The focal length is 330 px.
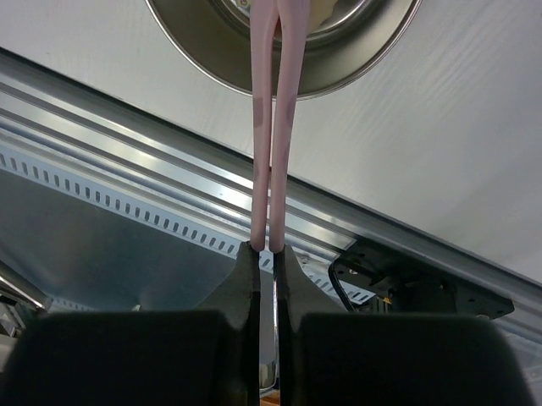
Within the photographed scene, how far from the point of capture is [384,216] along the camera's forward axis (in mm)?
309

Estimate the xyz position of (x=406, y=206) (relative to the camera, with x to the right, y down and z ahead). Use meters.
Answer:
(0.116, 0.000, 0.289)

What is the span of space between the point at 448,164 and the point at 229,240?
9.02 inches

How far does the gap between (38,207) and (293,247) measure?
0.307 meters

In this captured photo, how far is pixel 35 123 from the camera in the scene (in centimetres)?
29.1

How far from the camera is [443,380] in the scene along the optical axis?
30 millimetres

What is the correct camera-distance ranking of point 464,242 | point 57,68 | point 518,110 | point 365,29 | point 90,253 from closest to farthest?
point 365,29 → point 518,110 → point 57,68 → point 464,242 → point 90,253

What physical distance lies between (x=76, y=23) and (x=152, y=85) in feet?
0.194

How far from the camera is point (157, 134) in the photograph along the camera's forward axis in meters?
0.281

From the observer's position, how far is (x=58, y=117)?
282mm

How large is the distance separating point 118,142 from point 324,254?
0.757 ft

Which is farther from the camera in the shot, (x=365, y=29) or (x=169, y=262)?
(x=169, y=262)

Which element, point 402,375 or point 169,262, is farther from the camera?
point 169,262

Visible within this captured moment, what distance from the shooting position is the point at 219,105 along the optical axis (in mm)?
248

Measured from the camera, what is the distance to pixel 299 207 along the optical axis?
0.311 meters

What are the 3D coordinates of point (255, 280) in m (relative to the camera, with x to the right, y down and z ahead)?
(-0.006, 0.022, 0.099)

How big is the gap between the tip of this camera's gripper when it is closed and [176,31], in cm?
11.0

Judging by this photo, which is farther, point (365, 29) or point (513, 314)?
point (513, 314)

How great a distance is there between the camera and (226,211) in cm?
33.5

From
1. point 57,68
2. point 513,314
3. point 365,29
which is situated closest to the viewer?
point 365,29

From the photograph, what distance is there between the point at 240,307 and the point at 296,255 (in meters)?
0.293

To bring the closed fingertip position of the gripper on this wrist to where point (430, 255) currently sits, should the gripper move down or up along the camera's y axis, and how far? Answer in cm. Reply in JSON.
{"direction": "down", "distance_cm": 2.9}

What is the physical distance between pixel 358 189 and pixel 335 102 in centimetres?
8.6

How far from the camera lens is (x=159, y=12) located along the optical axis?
0.145 meters

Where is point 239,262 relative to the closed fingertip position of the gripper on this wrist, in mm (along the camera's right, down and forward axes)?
(-10, 0, -36)

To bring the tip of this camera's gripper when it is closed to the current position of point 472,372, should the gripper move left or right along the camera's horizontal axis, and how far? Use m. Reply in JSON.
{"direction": "right", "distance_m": 0.020}

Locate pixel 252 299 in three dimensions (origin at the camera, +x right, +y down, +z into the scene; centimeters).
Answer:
(-0.5, 2.4, 8.4)
